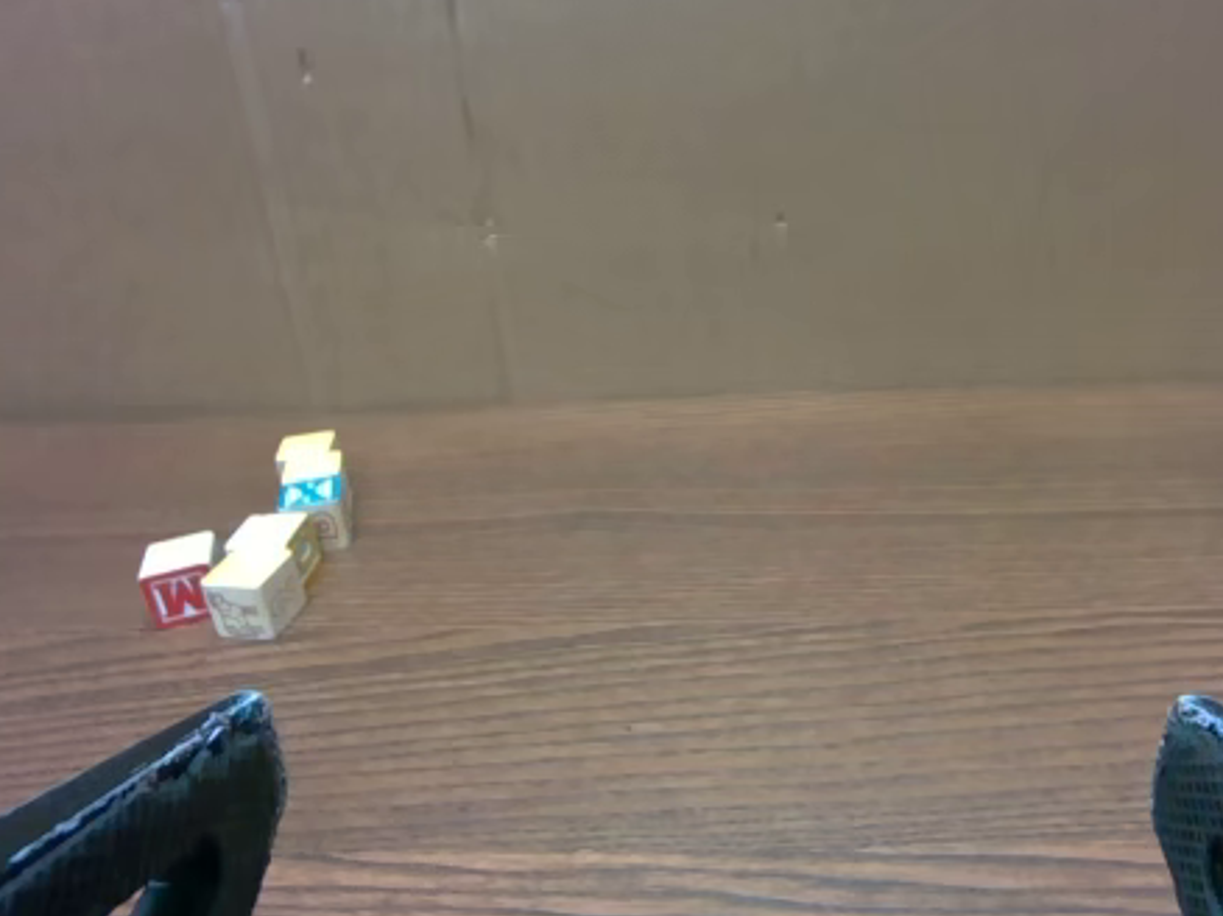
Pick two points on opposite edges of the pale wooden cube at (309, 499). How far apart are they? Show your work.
Physical size ≈ 3.7 cm
Edges: (280, 499), (350, 499)
Size in pixels = 350 - 280 = 70 px
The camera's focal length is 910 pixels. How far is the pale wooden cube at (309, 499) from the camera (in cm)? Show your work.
Depth = focal length · physical size / size in pixels = 910 · 3.7 / 70 = 48.1 cm
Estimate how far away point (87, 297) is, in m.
0.633
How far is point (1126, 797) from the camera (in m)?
0.309
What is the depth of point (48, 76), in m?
0.569
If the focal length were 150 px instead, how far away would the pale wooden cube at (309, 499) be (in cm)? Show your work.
Depth = focal length · physical size / size in pixels = 150 · 3.7 / 70 = 7.9 cm
